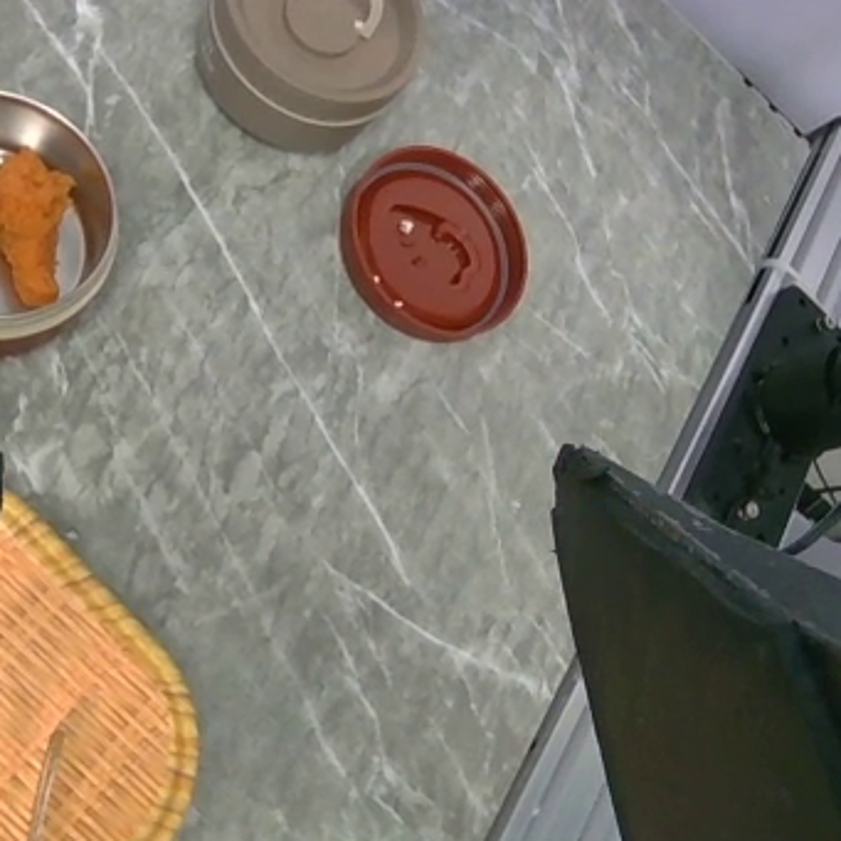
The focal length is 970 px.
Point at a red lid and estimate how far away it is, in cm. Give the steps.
Location: (432, 237)
Edges: (363, 176), (505, 317)
Apparent size = sqrt((505 - 363)^2 + (317 - 176)^2) = 200 px
Actual size: about 11.6 cm
Depth = focal length * actual size / apparent size = 970 * 11.6 / 200 = 56.3 cm
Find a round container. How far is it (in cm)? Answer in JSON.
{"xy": [307, 48], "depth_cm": 50.1}
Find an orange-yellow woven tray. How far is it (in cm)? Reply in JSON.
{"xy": [55, 644], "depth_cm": 40.9}
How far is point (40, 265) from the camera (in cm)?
44.1
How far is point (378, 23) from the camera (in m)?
0.527
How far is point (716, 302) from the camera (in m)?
0.658
